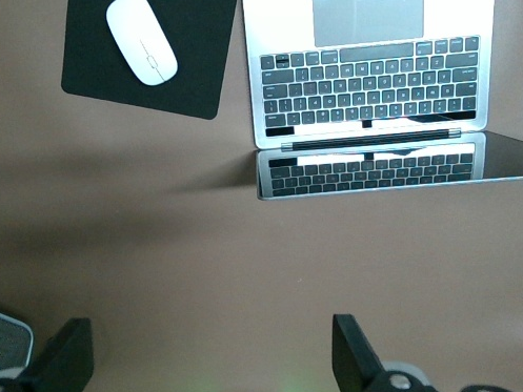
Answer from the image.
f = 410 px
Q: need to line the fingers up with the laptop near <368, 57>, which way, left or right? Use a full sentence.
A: To bring the tool in line with the laptop near <368, 57>, nudge it right.
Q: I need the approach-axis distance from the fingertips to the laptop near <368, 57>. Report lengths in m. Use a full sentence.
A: In the pointing direction, the distance still to close between the jaws and the laptop near <368, 57> is 0.360 m.
